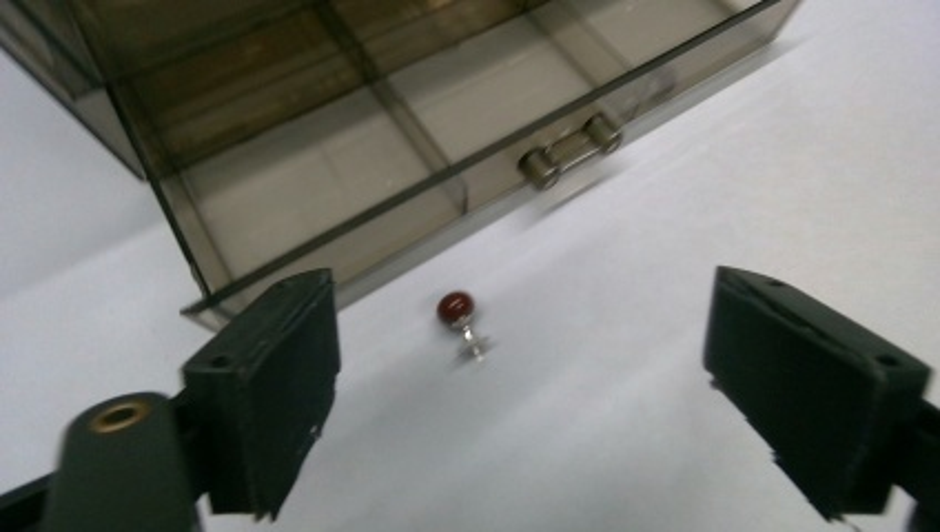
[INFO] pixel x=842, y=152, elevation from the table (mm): 0
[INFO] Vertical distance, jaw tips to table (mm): 31
